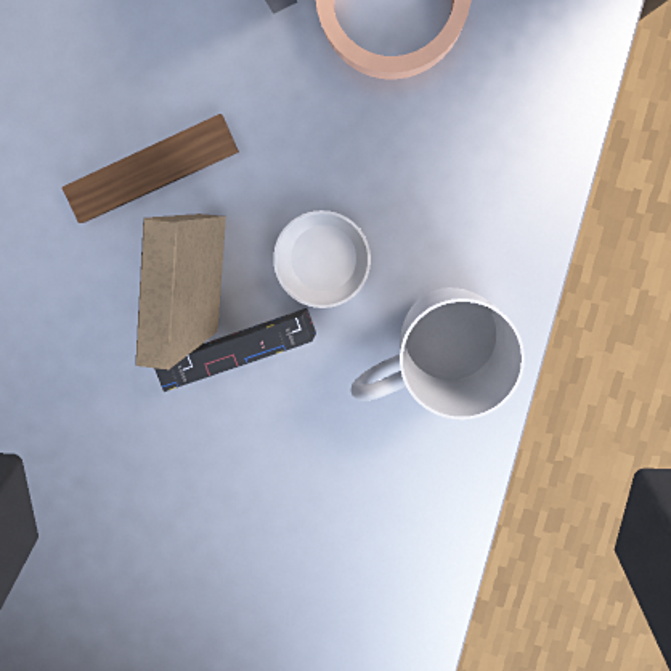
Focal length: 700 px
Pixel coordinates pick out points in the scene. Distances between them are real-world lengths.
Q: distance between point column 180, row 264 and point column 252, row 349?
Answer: 10 cm.
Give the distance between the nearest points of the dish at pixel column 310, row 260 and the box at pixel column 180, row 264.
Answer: 4 cm.
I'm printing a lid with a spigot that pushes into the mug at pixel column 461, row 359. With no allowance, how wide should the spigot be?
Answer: 7 cm.
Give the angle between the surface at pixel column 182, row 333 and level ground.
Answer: 90 degrees.
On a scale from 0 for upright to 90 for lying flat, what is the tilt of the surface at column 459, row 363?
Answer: 90 degrees.
